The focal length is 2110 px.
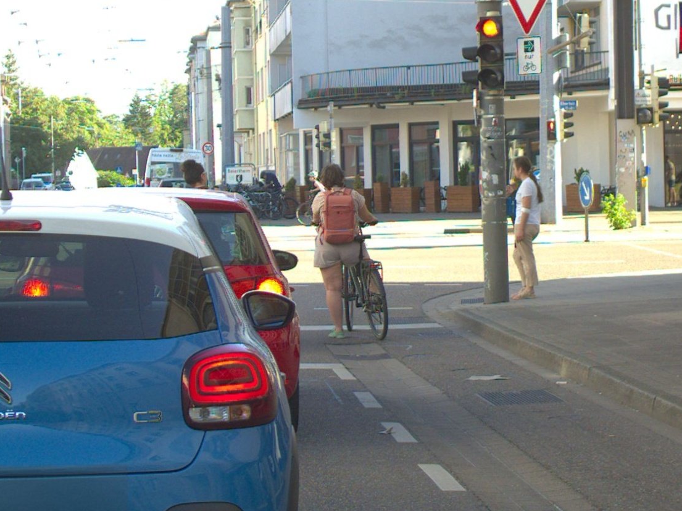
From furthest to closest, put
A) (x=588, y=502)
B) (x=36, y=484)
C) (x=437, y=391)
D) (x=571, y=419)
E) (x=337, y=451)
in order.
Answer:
(x=437, y=391) > (x=571, y=419) > (x=337, y=451) > (x=588, y=502) > (x=36, y=484)

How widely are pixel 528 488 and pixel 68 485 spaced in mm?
5505

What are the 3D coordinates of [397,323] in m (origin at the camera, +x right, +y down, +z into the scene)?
(0.58, 0.70, 21.71)

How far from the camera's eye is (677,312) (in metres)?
19.9

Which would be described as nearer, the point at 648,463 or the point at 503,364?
the point at 648,463

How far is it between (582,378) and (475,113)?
180 ft

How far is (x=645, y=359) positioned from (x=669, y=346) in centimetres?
89

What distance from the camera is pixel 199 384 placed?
5736 millimetres

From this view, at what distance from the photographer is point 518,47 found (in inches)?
2925

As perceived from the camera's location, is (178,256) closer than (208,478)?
No

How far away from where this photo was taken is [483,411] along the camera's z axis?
46.3 feet

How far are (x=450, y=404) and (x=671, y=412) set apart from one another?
2.08 meters

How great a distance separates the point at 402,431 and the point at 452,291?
45.3ft

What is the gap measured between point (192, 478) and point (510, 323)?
14.4 metres

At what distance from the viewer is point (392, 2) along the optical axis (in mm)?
73831

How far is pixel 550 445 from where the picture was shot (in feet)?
39.8

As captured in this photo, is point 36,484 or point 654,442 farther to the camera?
point 654,442

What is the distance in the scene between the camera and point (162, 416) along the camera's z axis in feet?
18.5

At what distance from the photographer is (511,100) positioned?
69.2 metres

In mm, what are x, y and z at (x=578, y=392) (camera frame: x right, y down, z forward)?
(1678, 960, 15005)

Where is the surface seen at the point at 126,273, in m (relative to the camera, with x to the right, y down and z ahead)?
(-0.60, 0.05, 5.88)

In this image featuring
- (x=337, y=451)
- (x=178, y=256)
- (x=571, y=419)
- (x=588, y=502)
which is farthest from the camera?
(x=571, y=419)

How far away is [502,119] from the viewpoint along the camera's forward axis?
69765 millimetres
